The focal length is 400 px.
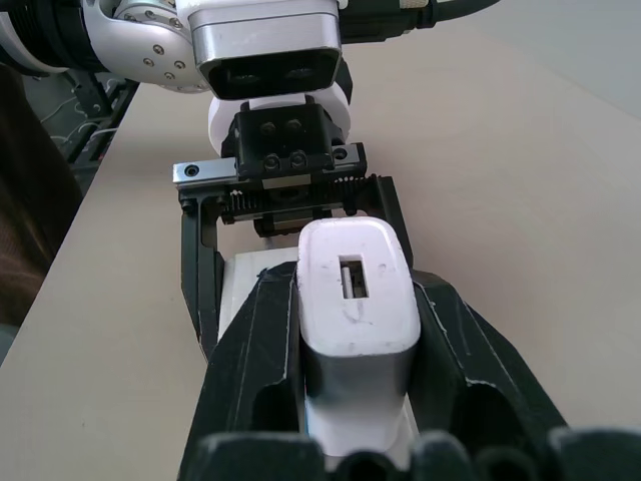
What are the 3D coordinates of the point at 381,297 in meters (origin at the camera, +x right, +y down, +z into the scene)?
(0.013, 0.011, 0.075)

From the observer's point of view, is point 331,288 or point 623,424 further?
point 623,424

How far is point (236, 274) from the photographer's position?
0.469 feet

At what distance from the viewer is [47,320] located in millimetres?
181

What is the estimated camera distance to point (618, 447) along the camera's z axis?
0.048 metres

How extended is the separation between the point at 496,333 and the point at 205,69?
9.7cm

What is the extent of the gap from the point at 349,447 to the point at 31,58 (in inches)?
10.24

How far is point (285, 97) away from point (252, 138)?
27 mm

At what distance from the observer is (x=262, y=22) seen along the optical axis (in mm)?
102

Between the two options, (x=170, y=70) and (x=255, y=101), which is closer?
(x=255, y=101)

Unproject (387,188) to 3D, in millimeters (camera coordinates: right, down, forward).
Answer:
(27, -19, 151)

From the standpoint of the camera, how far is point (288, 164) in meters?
0.145

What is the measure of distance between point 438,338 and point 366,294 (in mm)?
17

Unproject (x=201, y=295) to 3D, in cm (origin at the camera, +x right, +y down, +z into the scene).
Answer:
(-3.9, 1.9, 13.5)

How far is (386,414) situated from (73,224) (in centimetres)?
22.5

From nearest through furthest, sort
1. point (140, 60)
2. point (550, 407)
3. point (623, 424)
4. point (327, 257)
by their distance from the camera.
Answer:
point (550, 407)
point (327, 257)
point (623, 424)
point (140, 60)

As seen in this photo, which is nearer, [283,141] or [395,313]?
[395,313]

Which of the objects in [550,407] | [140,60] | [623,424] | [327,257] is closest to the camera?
[550,407]

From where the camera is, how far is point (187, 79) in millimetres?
228

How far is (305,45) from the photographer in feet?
0.337

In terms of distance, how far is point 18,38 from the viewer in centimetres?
20.9

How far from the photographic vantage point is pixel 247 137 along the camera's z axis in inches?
5.72

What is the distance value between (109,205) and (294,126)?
0.514 ft
